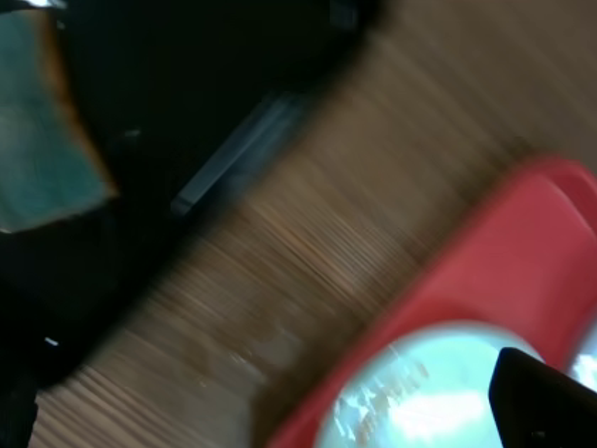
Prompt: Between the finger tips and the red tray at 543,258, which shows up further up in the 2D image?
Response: the red tray at 543,258

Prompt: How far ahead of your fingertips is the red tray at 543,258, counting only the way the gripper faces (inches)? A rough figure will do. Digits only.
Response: 8

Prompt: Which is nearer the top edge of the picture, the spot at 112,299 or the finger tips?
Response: the spot at 112,299

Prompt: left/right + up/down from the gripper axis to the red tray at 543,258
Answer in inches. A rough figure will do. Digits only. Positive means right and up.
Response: (+8, -4)

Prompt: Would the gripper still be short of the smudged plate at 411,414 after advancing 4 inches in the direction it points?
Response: yes

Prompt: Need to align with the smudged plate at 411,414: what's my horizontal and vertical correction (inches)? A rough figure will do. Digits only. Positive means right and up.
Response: (+4, -7)

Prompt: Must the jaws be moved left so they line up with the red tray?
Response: no

